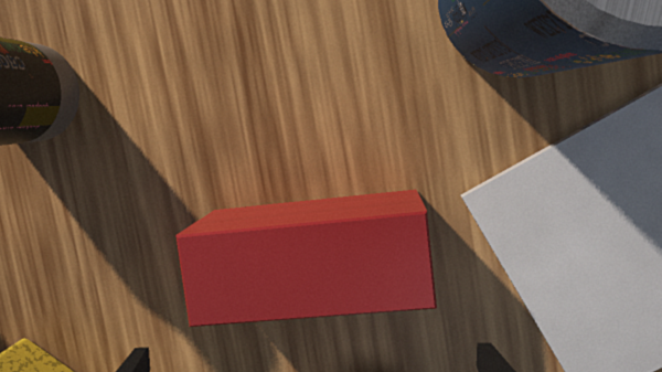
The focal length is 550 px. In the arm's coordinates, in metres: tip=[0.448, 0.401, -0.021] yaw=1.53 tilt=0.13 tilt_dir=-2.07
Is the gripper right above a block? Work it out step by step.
Block: pixel (308, 259)
Going straight down, the gripper lands at: (332, 274)
Offset right in the image ~ -0.008 m
Offset up in the image ~ 0.005 m
Image right, in the arm's axes = (cos(yaw), sin(yaw)) = (cos(1.53), sin(1.53)) = (0.041, 0.999)
Image up, in the arm's axes = (-sin(yaw), cos(yaw)) = (-0.999, 0.041)
Move = offset right * image right + offset up * image up = -0.008 * (0.041, 0.999) + 0.005 * (-0.999, 0.041) = (-0.005, -0.008) m
Goal = tip + move = (0.448, 0.401) + (-0.005, -0.008) = (0.443, 0.393) m
Length of the move = sqrt((-0.005)**2 + (-0.008)**2) = 0.009 m
Lined up (within 0.02 m)? 0.009 < 0.02, so yes
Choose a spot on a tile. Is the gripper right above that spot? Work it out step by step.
Tile: pixel (587, 243)
Going straight down, the gripper lands at: (332, 274)
Offset right in the image ~ 0.102 m
Offset up in the image ~ 0.000 m
Image right, in the arm's axes = (cos(yaw), sin(yaw)) = (cos(1.53), sin(1.53)) = (0.041, 0.999)
Image up, in the arm's axes = (-sin(yaw), cos(yaw)) = (-0.999, 0.041)
Move = offset right * image right + offset up * image up = 0.102 * (0.041, 0.999) + 0.000 * (-0.999, 0.041) = (0.004, 0.102) m
Goal = tip + move = (0.448, 0.401) + (0.004, 0.102) = (0.452, 0.503) m
Length of the move = sqrt(0.004**2 + 0.102**2) = 0.102 m
Lined up (within 0.02 m)? 0.102 >= 0.02, so no
